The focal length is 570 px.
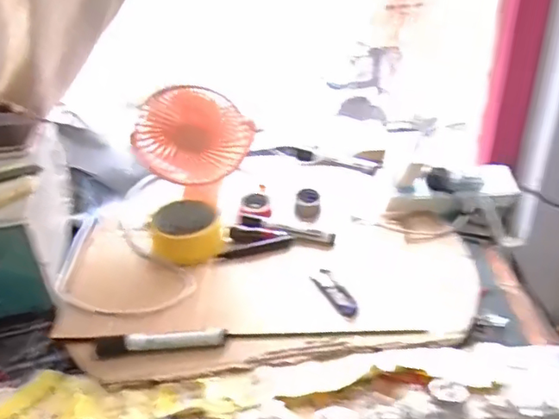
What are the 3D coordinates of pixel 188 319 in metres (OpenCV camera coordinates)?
(-0.094, 0.114, 0.585)

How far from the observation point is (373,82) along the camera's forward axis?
2.89 metres

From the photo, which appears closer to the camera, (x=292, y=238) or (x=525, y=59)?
(x=292, y=238)

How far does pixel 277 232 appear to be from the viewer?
0.72 meters

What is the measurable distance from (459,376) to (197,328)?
0.839 feet

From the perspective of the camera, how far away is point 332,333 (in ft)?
1.90

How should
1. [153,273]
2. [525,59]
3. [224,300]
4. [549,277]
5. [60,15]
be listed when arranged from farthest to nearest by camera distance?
1. [549,277]
2. [525,59]
3. [60,15]
4. [153,273]
5. [224,300]

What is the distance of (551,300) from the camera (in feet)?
4.41

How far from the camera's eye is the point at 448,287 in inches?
24.68

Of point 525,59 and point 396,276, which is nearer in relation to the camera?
point 396,276

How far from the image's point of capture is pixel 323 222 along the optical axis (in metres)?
0.76

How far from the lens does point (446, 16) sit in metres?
2.61

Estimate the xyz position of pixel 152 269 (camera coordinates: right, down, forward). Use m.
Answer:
(-0.155, 0.073, 0.688)

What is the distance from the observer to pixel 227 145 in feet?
2.40

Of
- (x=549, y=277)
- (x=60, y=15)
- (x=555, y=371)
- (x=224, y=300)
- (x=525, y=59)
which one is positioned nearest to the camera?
(x=555, y=371)

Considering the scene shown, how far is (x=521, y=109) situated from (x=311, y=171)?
526 mm

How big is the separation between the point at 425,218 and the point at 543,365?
26.2 centimetres

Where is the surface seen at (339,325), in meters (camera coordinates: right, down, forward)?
(0.062, 0.120, 0.586)

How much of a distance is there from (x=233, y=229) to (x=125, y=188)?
229 millimetres

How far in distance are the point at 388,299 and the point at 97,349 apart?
30.5cm

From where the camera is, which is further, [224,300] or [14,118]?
[14,118]

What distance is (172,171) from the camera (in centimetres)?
73.8

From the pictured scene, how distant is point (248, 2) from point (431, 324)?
217.1 centimetres
